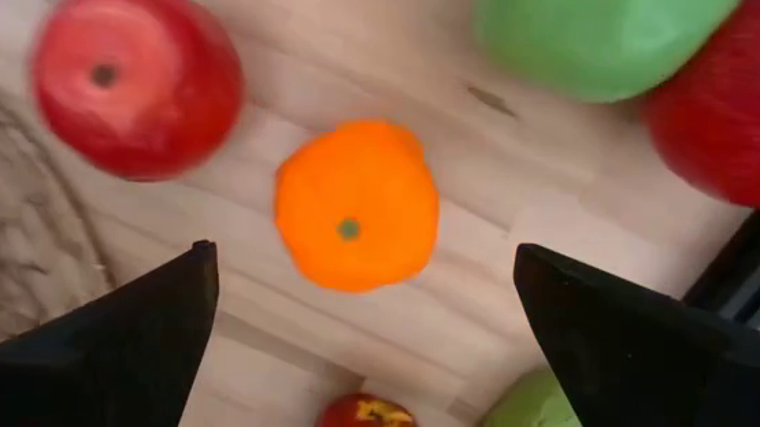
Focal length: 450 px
With the orange fruit seen at (356, 205) and the red apple compared, the object at the smaller distance from the fingertips is the orange fruit.
Measured against the green fruit seen at (616, 3), the orange fruit seen at (356, 205) falls to the left in the image.
the on-screen vertical direction for getting the green fruit seen at (616, 3) to the red apple is down
